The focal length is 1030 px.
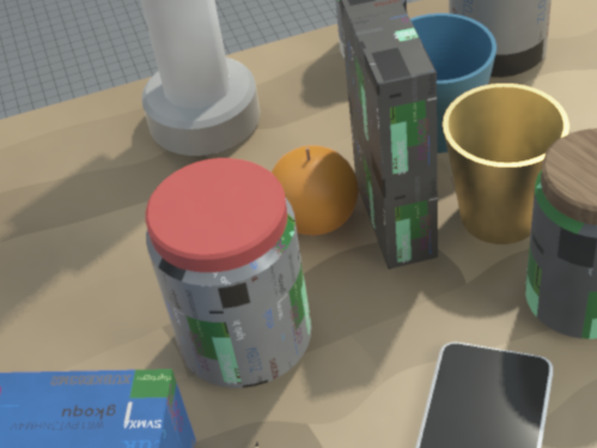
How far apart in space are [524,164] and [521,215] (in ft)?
0.178

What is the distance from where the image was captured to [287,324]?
0.622 meters

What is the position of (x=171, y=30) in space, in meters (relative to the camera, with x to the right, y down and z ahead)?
(-0.089, -0.136, 0.739)

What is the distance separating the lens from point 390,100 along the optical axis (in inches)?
23.58

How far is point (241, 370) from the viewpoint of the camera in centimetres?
63.2

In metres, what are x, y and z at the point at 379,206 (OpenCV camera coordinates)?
(0.054, -0.011, 0.679)

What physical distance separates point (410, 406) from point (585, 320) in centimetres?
12.0

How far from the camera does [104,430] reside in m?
0.552

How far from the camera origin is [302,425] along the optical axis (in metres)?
0.628

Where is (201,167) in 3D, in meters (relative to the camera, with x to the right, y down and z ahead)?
(-0.056, -0.033, 0.611)

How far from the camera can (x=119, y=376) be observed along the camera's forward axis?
0.575 m

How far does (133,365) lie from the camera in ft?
2.209

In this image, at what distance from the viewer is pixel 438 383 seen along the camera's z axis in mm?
628

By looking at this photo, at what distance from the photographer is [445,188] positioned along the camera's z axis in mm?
753
